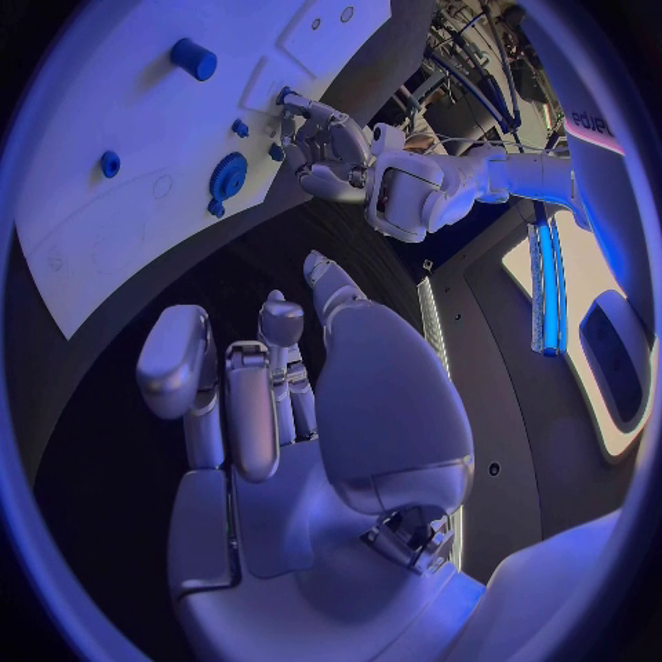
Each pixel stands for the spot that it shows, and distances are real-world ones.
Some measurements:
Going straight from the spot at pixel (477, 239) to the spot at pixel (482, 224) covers 0.9 feet.
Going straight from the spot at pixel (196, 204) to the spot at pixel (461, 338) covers 7.3 feet.
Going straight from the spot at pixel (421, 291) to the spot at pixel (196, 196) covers 10.7 feet.
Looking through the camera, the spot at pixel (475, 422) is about 3.7 feet away.
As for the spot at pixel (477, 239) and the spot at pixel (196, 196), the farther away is the spot at pixel (477, 239).
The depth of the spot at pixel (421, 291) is 9.5 feet.
